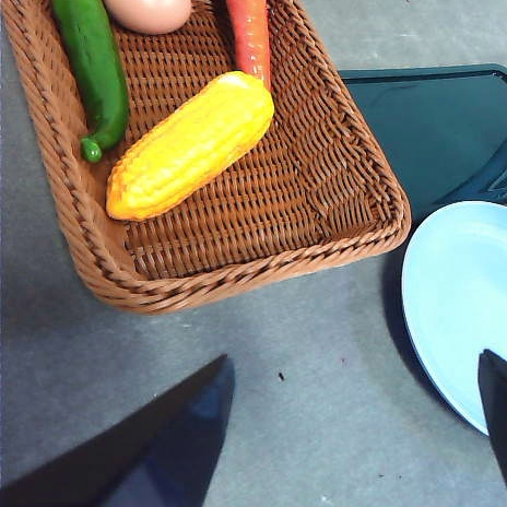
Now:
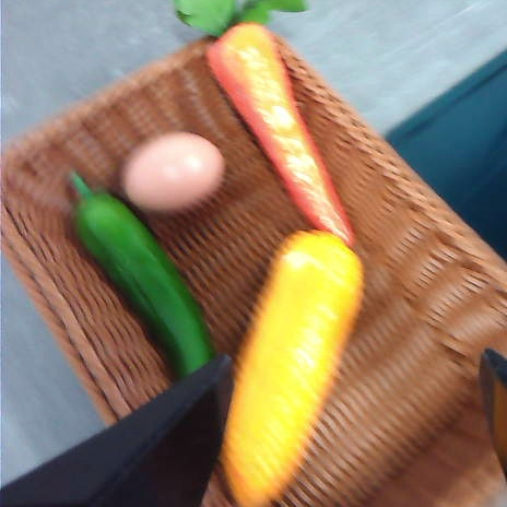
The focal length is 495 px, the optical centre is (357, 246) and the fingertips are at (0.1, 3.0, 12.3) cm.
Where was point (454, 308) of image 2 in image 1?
[329, 176]
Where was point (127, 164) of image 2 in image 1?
out of view
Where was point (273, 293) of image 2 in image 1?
[201, 91]
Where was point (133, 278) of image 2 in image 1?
[85, 39]
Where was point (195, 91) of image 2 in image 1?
out of view
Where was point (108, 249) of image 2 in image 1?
[72, 10]
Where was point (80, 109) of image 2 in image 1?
out of view
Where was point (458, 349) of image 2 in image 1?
[320, 210]
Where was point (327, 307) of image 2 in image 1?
[243, 107]
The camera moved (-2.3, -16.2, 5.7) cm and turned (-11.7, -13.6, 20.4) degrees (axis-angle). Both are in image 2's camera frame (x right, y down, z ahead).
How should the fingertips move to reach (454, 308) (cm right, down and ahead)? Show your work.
Match in image 1: (329, 176)
Lens distortion: small
Corrected for the turn = (329, 176) rotated by (11.7, 13.6, -20.4) degrees = (404, 63)
Shift in y = 63 - 308 = -245 px
Pixels from centre = 63 - 246 = -183 px
Depth = (focal length · move down - pixels from centre · move ahead) / shift = (495 · (-16.2) - (-183) · 5.7) / (-245) = (-8019 - (-1043.1)) / (-245) = -6975.9 / (-245) = 28.5 cm
Right of the camera = (x - centre x) · depth / focal length = (454 - 357) · 28.5 / 495 = 5.6 cm
Down from the camera = (y - centre y) · depth / focal length = (308 - 246) · 28.5 / 495 = 3.6 cm
From the fingertips = (right, down, depth) - fingertips = (5.6, 3.6, 28.5) - (0.1, 3.0, 12.3) = (5.5, 0.6, 16.2) cm
Is that point where the fingertips would close? no
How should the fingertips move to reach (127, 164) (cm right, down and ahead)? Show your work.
Match in image 1: out of view, so can't triangulate
Estimated depth ≈ 31.1 cm
Right of the camera = (x - centre x) · depth / focal length = (127 - 357) · 31.1 / 495 = -14.5 cm
Down from the camera = (y - centre y) · depth / focal length = (164 - 246) · 31.1 / 495 = -5.2 cm
From the fingertips = (right, down, depth) - fingertips = (-14.5, -5.2, 31.1) - (0.1, 3.0, 12.3) = (-14.6, -8.2, 18.8) cm
Is that point where the fingertips would close? no
